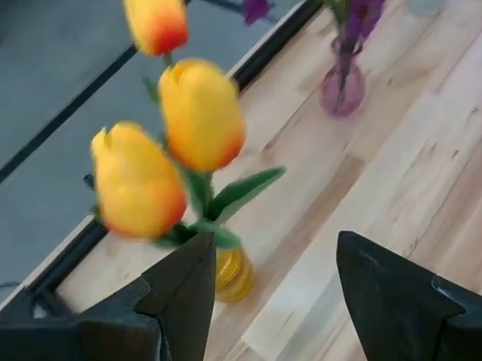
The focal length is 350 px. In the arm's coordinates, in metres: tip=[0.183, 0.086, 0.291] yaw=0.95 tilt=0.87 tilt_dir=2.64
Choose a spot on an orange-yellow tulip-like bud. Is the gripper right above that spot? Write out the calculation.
Orange-yellow tulip-like bud: at (199, 93)
Where the gripper would land: (294, 346)
Offset right in the image ≈ -0.024 m
Offset up in the image ≈ 0.052 m
Image right, in the arm's axes = (cos(yaw), sin(yaw)) = (cos(0.95), sin(0.95)) = (0.582, 0.813)
Image up, in the arm's axes = (-sin(yaw), cos(yaw)) = (-0.813, 0.582)
Move = offset right × image right + offset up × image up = -0.024 × (0.582, 0.813) + 0.052 × (-0.813, 0.582) = (-0.056, 0.011) m
Goal = tip + move = (0.183, 0.086) + (-0.056, 0.011) = (0.127, 0.097) m
Length of the move = √((-0.056)² + 0.011²) = 0.057 m
Lined up (within 0.02 m)? 0.057 ≥ 0.02, so no
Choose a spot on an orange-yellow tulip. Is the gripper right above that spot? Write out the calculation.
Orange-yellow tulip: at (156, 8)
Where the gripper would land: (294, 346)
Offset right in the image ≈ -0.053 m
Offset up in the image ≈ 0.123 m
Image right, in the arm's axes = (cos(yaw), sin(yaw)) = (cos(0.95), sin(0.95)) = (0.582, 0.813)
Image up, in the arm's axes = (-sin(yaw), cos(yaw)) = (-0.813, 0.582)
Move = offset right × image right + offset up × image up = -0.053 × (0.582, 0.813) + 0.123 × (-0.813, 0.582) = (-0.131, 0.028) m
Goal = tip + move = (0.183, 0.086) + (-0.131, 0.028) = (0.052, 0.114) m
Length of the move = √((-0.131)² + 0.028²) = 0.134 m
Lined up (within 0.02 m)? 0.134 ≥ 0.02, so no
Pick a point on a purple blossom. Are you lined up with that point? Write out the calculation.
Purple blossom: at (360, 8)
Where the gripper would land: (294, 346)
Offset right in the image ≈ 0.062 m
Offset up in the image ≈ 0.185 m
Image right, in the arm's axes = (cos(yaw), sin(yaw)) = (cos(0.95), sin(0.95)) = (0.582, 0.813)
Image up, in the arm's axes = (-sin(yaw), cos(yaw)) = (-0.813, 0.582)
Move = offset right × image right + offset up × image up = 0.062 × (0.582, 0.813) + 0.185 × (-0.813, 0.582) = (-0.114, 0.158) m
Goal = tip + move = (0.183, 0.086) + (-0.114, 0.158) = (0.069, 0.244) m
Length of the move = √((-0.114)² + 0.158²) = 0.195 m
Lined up (within 0.02 m)? 0.195 ≥ 0.02, so no
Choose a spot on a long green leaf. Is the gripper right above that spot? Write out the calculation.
Long green leaf: at (242, 190)
Where the gripper would land: (294, 346)
Offset right in the image ≈ -0.022 m
Offset up in the image ≈ 0.064 m
Image right, in the arm's axes = (cos(yaw), sin(yaw)) = (cos(0.95), sin(0.95)) = (0.582, 0.813)
Image up, in the arm's axes = (-sin(yaw), cos(yaw)) = (-0.813, 0.582)
Move = offset right × image right + offset up × image up = -0.022 × (0.582, 0.813) + 0.064 × (-0.813, 0.582) = (-0.065, 0.019) m
Goal = tip + move = (0.183, 0.086) + (-0.065, 0.019) = (0.118, 0.105) m
Length of the move = √((-0.065)² + 0.019²) = 0.068 m
Lined up (within 0.02 m)? 0.068 ≥ 0.02, so no
